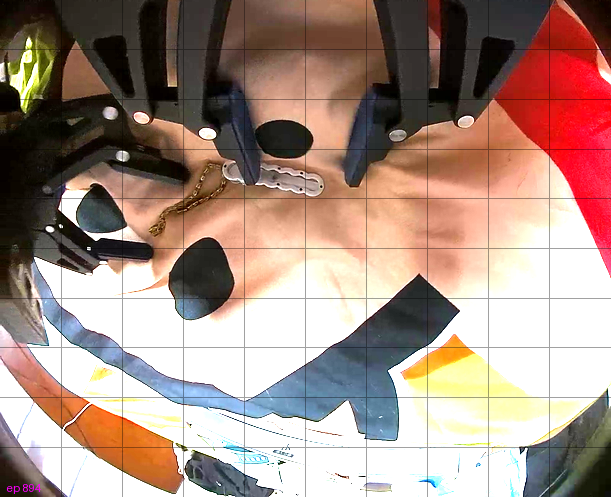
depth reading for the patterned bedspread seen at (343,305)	14.2 centimeters
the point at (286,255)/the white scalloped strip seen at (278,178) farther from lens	the point at (286,255)
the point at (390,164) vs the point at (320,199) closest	the point at (390,164)
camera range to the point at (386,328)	13.1 centimeters
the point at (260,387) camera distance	16.6 centimeters
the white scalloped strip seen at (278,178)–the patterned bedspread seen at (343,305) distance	8.6 centimeters
